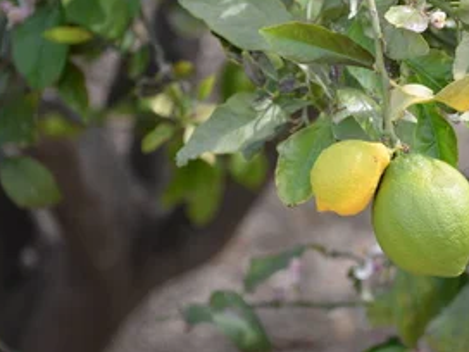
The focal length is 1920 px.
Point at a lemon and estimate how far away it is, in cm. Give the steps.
Location: (426, 216)
Endpoints: (400, 156), (452, 276)
Size in pixels = sqrt((452 - 400)^2 + (276 - 156)^2) = 131 px
Real size: about 6.8 cm
Depth = focal length * real size / size in pixels = 1920 * 6.8 / 131 = 99.7 cm
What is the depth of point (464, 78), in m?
0.98
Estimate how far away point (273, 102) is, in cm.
112.6
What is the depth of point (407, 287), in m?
1.47
